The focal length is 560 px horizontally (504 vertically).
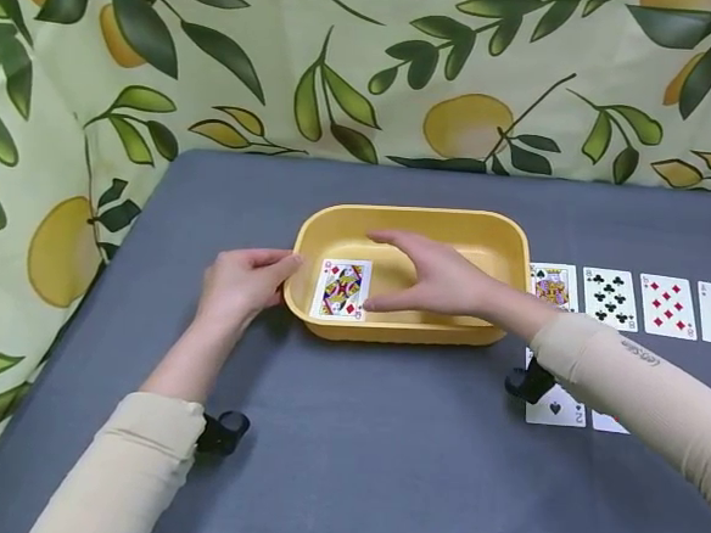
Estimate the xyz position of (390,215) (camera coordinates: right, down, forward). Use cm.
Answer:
(4.2, -6.8, 68.4)

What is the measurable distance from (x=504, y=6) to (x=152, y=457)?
507mm

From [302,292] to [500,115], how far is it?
321 millimetres

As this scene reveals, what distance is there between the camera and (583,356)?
0.410 m

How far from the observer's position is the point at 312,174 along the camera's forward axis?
2.525 ft

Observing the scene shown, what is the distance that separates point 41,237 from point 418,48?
0.404 metres

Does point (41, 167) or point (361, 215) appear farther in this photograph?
point (361, 215)

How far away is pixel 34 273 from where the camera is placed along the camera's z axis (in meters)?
0.564

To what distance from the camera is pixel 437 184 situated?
0.749m

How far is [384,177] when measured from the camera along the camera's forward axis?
767 mm

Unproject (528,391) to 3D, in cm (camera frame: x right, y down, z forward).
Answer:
(14.8, 12.0, 48.1)

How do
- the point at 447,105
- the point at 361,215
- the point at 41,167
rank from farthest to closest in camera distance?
the point at 361,215, the point at 447,105, the point at 41,167

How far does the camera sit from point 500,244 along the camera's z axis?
2.014 feet

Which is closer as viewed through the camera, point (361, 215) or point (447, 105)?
point (447, 105)

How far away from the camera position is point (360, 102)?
666 millimetres

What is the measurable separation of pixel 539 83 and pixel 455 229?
0.205m

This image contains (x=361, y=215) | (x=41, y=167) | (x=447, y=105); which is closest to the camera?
(x=41, y=167)

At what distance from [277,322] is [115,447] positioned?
23.2cm

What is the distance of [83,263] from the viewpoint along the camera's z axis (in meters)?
0.637

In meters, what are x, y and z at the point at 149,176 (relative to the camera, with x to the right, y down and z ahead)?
(-0.246, -0.124, 0.739)

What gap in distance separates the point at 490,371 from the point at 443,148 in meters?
0.316

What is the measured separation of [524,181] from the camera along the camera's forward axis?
2.398 feet
